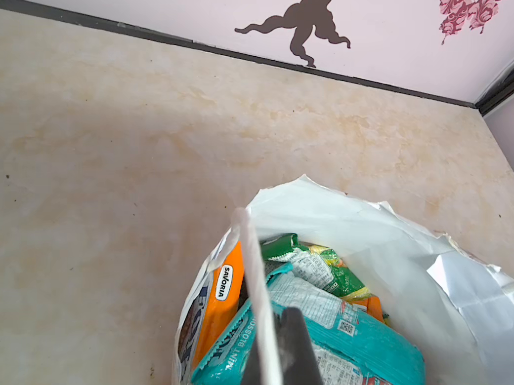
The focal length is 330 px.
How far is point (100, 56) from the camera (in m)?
0.50
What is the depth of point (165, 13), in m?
0.57
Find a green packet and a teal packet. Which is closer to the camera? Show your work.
Green packet: pixel (320, 265), depth ≈ 31.2 cm
Teal packet: pixel (363, 339), depth ≈ 24.7 cm
Comparison: 24.7 < 31.2
Answer: teal packet
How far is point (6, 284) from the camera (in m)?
0.32
